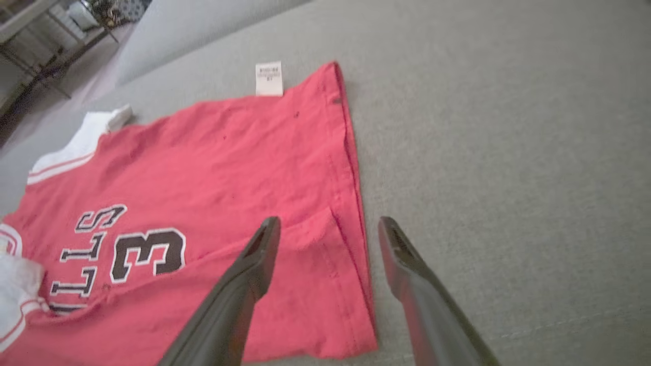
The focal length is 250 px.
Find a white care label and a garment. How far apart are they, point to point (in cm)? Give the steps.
White care label: pixel (267, 70), depth ≈ 25.4 cm
Garment: pixel (148, 202), depth ≈ 22.9 cm
Difference across the image ≈ 17.1 cm
Depth difference = 25.4 − 22.9 = 2.5 cm
Straight-line distance = √(difference across the image² + depth difference²) = √(17.1² + 2.5²) = 17.3 cm
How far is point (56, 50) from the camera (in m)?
2.324
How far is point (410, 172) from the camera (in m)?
0.176
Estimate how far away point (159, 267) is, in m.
0.201
